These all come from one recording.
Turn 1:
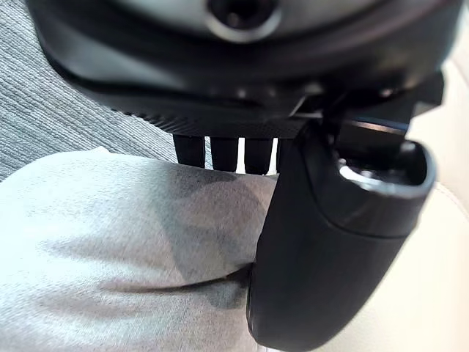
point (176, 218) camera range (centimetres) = 8.9
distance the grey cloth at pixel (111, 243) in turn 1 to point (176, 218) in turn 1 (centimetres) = 2.5
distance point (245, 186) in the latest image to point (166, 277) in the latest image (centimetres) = 4.8
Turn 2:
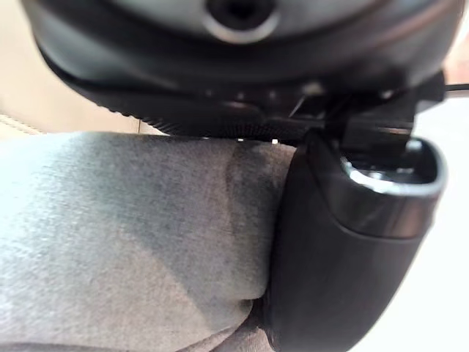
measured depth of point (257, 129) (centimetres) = 6.6
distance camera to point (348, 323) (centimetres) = 6.1
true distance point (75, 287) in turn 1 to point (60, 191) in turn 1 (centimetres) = 3.9
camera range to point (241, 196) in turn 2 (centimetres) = 6.4
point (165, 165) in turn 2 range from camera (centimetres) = 6.3
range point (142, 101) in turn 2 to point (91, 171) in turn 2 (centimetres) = 2.5
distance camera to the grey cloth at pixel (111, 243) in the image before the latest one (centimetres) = 8.2
